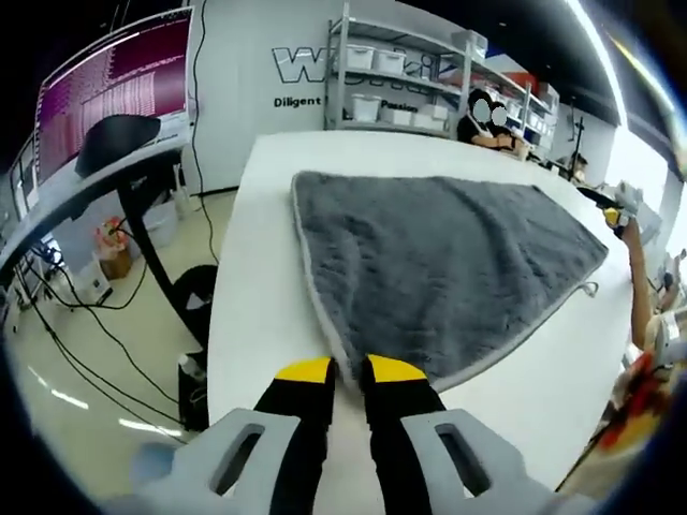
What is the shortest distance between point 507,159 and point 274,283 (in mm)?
1387

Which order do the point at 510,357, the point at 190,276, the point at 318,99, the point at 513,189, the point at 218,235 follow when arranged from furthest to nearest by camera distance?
1. the point at 318,99
2. the point at 218,235
3. the point at 190,276
4. the point at 513,189
5. the point at 510,357

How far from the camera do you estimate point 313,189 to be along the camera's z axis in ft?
0.96

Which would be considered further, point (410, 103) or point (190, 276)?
point (410, 103)

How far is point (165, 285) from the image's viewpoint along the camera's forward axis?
1.384 feet

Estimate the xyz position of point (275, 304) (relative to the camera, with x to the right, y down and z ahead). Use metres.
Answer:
(-0.054, 0.036, 0.163)

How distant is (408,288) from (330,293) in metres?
0.06

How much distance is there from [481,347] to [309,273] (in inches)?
5.61

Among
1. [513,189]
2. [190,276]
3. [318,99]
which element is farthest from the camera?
[318,99]

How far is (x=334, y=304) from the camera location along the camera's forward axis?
157 mm

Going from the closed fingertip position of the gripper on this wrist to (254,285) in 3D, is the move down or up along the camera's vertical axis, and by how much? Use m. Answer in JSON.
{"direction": "up", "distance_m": 0.026}

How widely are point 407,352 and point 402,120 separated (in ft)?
8.26

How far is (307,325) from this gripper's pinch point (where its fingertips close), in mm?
37

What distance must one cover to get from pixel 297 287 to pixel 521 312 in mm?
194

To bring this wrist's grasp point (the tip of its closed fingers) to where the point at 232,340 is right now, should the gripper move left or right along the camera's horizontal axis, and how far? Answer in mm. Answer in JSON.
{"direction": "left", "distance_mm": 76}

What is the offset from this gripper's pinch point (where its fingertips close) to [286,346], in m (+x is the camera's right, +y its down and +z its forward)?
(-0.037, 0.008, 0.012)

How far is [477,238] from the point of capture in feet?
0.78

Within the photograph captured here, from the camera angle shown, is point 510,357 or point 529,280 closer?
point 510,357

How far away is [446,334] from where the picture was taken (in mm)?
138

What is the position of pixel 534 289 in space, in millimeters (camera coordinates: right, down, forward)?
(190, 33, 173)

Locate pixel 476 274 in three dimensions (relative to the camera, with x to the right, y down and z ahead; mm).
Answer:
(121, 16, 190)

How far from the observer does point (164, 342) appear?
2.718ft

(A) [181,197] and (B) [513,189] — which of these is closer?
(B) [513,189]

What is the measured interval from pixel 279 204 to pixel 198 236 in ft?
5.52

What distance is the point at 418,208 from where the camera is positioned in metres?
0.29

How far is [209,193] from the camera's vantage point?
223.9 cm

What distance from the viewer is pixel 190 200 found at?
2122 millimetres
